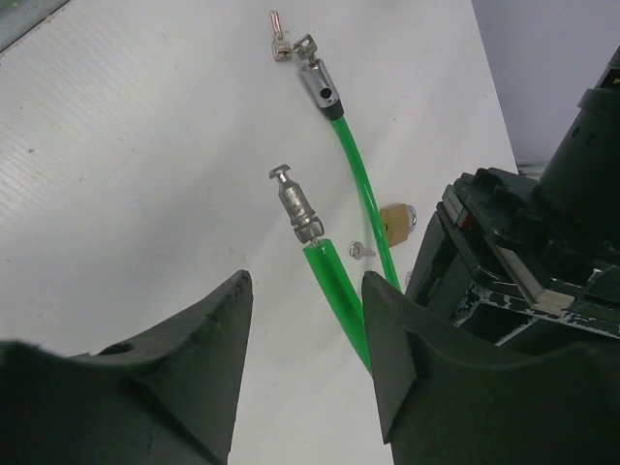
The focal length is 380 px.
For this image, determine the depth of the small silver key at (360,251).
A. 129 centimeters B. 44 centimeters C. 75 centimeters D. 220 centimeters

B.

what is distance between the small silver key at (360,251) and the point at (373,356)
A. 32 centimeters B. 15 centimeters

A.

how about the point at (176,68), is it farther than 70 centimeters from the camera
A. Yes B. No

B.

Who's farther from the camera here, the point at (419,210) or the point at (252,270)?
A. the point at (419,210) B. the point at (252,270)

A.

